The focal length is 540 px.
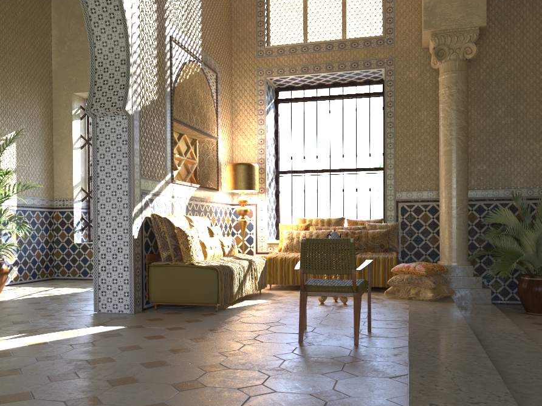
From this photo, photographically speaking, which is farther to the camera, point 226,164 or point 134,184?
point 226,164

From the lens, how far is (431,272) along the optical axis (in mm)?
9786

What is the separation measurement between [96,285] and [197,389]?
4.68m

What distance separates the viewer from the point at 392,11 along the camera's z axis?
12.5 meters

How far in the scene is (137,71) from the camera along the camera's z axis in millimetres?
8729

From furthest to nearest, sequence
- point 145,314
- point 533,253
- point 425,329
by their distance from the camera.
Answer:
point 533,253 > point 145,314 > point 425,329

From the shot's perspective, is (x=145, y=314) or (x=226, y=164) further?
(x=226, y=164)

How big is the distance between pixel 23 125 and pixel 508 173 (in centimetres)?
1153

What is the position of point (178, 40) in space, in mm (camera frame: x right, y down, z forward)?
(-1743, -3053, 10332)

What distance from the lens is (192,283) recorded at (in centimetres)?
848

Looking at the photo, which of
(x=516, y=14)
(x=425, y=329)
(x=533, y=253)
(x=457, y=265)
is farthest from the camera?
(x=516, y=14)

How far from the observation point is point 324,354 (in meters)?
5.54

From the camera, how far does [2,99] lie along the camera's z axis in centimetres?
1288

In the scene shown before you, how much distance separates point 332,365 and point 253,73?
9526mm

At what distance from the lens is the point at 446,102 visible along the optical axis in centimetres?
1127

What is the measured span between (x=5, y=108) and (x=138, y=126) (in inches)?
238

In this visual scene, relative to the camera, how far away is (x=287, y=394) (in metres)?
4.18

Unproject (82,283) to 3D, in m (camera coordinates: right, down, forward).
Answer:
(-4.72, 2.01, 13.40)

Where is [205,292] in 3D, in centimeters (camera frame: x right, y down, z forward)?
(-104, 141, 843)

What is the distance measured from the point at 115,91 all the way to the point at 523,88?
8.52m

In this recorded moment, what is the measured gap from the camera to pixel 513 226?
1001 centimetres

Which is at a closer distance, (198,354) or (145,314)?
(198,354)

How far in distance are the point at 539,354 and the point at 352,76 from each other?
8.50 metres
